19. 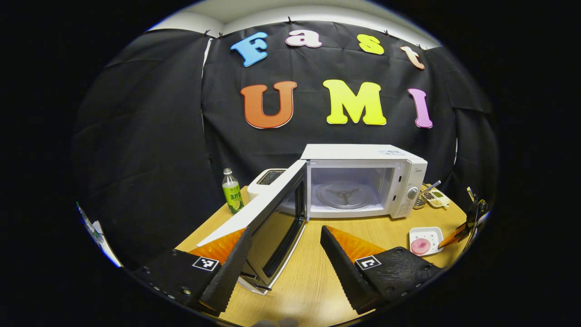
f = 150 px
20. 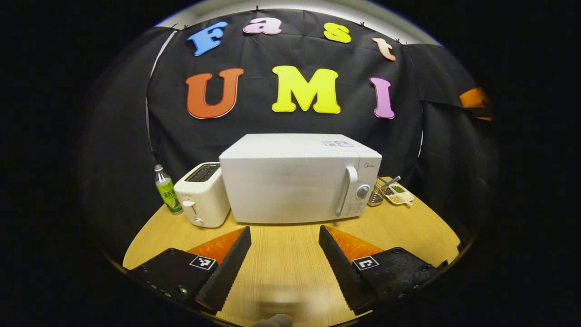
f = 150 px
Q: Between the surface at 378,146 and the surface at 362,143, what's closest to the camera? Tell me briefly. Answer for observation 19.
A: the surface at 378,146
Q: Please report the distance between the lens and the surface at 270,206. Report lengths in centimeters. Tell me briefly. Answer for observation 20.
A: Around 34.6 centimetres.
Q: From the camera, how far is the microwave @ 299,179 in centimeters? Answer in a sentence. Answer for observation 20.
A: That's 31.6 centimetres.
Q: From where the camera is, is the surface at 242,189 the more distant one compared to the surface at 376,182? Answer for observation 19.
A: Yes
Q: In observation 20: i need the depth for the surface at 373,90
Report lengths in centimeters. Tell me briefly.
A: 59.6 centimetres.
